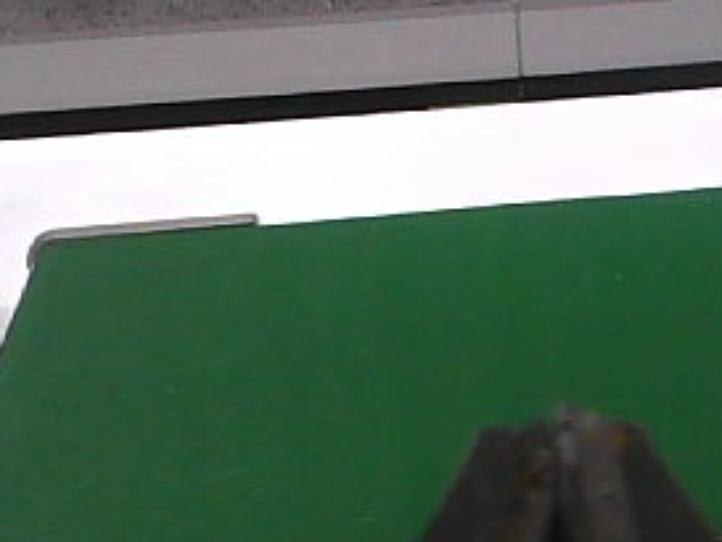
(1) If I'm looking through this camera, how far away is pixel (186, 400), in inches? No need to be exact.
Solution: about 16 in
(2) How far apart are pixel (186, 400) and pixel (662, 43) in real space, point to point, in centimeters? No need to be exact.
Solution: about 31 cm
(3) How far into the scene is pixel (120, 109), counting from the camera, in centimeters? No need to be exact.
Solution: about 65 cm
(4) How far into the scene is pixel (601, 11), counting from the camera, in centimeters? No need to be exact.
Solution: about 59 cm
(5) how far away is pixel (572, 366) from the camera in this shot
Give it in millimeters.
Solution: about 387 mm
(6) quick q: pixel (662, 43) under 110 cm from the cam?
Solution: yes
